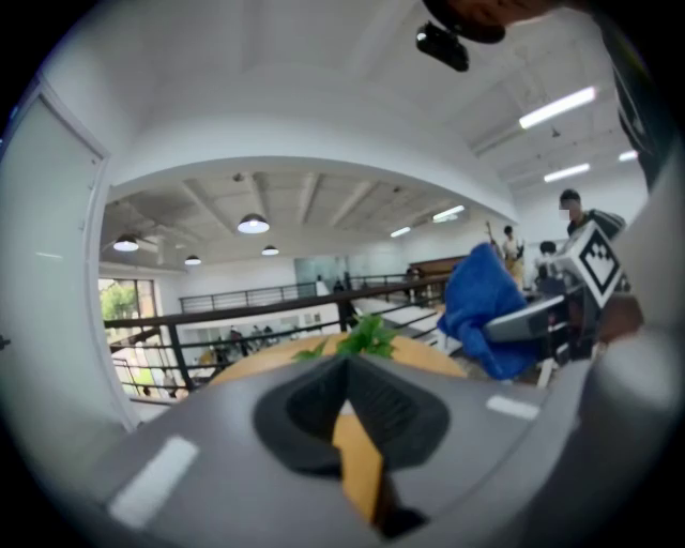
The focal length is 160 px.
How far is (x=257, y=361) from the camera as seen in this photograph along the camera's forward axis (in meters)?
0.706

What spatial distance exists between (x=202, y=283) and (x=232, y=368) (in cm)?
594.8

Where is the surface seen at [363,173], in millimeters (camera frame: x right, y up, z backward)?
(199, 1051, -1520)

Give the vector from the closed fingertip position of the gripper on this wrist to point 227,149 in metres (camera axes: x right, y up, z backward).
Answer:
(-0.970, 1.086, -0.843)

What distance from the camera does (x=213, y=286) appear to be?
187.00 inches

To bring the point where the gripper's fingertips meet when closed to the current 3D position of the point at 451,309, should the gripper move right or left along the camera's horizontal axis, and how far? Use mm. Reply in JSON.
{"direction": "right", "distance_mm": 116}

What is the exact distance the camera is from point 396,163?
1.550m

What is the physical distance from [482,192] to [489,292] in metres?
3.693

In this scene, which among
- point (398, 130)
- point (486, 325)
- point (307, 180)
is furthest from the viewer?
point (307, 180)

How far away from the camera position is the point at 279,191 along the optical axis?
3802 millimetres

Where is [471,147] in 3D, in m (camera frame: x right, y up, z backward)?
(2.793, 2.803, -2.427)

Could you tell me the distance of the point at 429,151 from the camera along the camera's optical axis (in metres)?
1.831

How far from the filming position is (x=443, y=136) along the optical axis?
2.055 m

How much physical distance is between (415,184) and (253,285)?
570.9 centimetres

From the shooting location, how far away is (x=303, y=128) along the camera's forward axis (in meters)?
1.197

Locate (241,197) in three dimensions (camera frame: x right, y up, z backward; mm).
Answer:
(-2659, 1992, -3525)

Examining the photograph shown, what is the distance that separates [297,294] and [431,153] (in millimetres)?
5704

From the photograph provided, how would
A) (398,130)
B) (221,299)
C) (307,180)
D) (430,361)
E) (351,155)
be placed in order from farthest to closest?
(221,299) → (307,180) → (398,130) → (351,155) → (430,361)

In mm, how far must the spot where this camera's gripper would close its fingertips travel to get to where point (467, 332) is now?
132

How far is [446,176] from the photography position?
1909mm

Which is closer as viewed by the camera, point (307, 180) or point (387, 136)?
point (387, 136)

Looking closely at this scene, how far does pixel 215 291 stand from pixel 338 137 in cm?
596.4

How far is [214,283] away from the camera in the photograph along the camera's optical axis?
476.7 cm

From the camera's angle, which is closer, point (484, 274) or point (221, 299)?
point (484, 274)

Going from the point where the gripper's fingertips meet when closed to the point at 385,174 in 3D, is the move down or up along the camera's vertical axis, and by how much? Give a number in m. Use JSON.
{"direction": "up", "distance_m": 1.138}

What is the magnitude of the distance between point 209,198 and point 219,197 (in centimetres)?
28.3

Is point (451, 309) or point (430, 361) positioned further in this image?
point (430, 361)
